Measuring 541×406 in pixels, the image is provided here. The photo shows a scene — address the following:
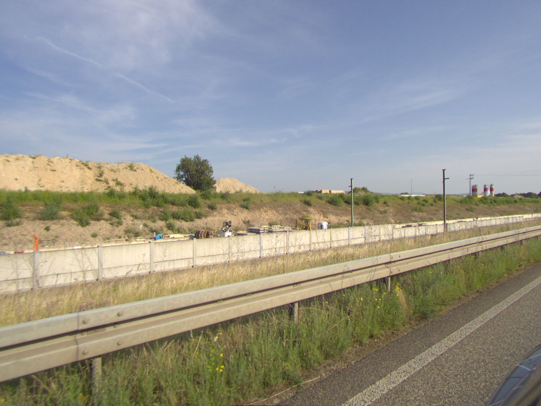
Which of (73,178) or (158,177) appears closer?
(73,178)

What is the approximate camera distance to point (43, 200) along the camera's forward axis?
41320mm

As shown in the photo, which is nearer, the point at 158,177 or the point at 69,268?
the point at 69,268

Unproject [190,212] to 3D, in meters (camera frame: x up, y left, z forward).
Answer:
(-1.40, 12.17, 50.23)

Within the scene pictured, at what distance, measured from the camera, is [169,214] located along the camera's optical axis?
47586 mm

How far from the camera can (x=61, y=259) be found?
563 inches

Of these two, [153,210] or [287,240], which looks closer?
[287,240]

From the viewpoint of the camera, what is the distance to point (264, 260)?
866 inches

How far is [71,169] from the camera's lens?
57.4m

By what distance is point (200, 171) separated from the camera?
253ft

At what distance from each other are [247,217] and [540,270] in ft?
164

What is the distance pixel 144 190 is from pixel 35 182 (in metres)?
16.7

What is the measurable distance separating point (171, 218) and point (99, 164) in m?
23.3

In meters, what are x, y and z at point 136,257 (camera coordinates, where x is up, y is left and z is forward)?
(-2.62, 6.69, 16.51)

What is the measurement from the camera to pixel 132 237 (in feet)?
135

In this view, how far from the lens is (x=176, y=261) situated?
59.1ft

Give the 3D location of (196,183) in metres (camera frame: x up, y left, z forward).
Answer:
(4.45, 17.33, 77.27)

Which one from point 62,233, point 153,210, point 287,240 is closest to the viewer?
point 287,240

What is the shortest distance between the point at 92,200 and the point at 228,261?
30.6m

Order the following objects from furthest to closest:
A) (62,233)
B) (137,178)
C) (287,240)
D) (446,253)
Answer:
(137,178)
(62,233)
(287,240)
(446,253)

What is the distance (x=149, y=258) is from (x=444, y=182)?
3792 centimetres

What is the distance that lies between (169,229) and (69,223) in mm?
12010

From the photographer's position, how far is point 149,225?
44.5 m
